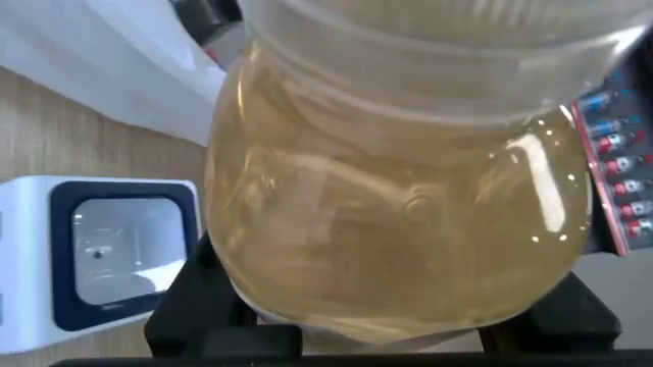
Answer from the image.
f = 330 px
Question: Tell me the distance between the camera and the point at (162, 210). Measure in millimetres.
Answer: approximately 232 mm

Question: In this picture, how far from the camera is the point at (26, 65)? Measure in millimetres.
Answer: approximately 223 mm

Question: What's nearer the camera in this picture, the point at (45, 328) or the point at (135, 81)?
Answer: the point at (45, 328)

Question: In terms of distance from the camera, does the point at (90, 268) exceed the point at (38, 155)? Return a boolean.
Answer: false

